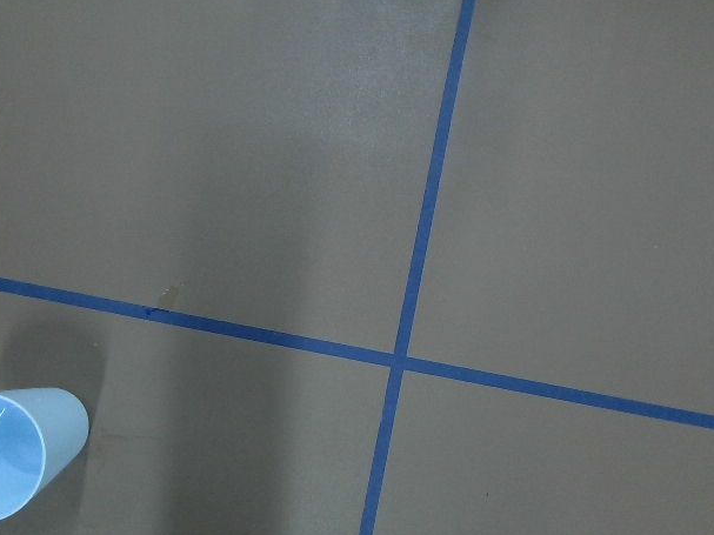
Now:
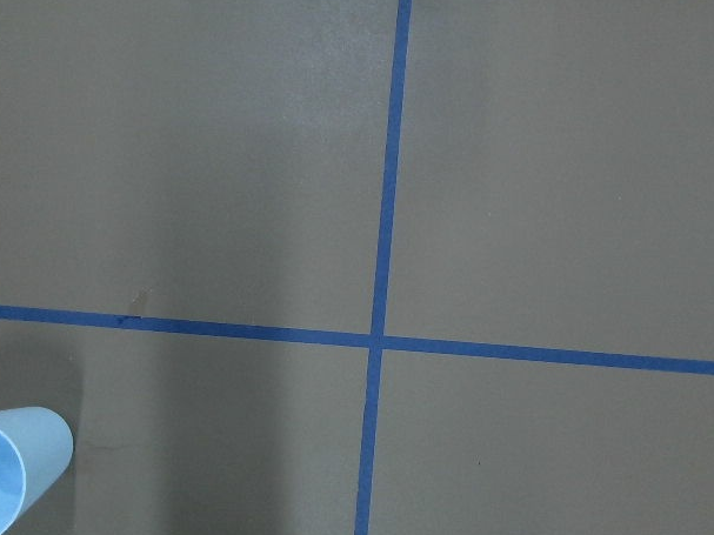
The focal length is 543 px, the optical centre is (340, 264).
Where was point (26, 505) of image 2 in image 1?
[42, 484]
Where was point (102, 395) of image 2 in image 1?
[122, 384]
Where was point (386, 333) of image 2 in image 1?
[409, 354]
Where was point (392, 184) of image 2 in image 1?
[430, 207]
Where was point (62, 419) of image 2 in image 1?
[81, 403]
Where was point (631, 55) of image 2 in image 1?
[680, 106]
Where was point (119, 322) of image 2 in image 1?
[147, 314]
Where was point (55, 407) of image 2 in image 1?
[76, 391]
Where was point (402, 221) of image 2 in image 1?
[437, 245]
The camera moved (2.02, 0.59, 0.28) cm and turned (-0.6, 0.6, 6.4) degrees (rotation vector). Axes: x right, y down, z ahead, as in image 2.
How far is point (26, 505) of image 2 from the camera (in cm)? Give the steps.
In image 1: (42, 484)
Lens distortion: small
Without the rotation = (42, 484) rotated by (0.6, -0.6, -6.4) degrees = (62, 511)
Disparity in x = 62 - 26 = 36 px
Pixels from centre = 62 - 340 = -278 px
Depth = (focal length * move right - pixels from centre * move ahead) / disparity = (543 * 2.02 - (-278) * 0.28) / 36 = (1096.86 - (-77.84)) / 36 = 1174.7 / 36 = 32.6 cm
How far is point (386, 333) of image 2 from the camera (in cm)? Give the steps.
In image 1: (409, 354)
Lens distortion: small
Without the rotation = (409, 354) rotated by (0.6, -0.6, -6.4) degrees = (412, 340)
Disparity in x = 412 - 386 = 26 px
Pixels from centre = 412 - 340 = 72 px
Depth = (focal length * move right - pixels from centre * move ahead) / disparity = (543 * 2.02 - 72 * 0.28) / 26 = (1096.86 - 20.16) / 26 = 1076.7 / 26 = 41.4 cm
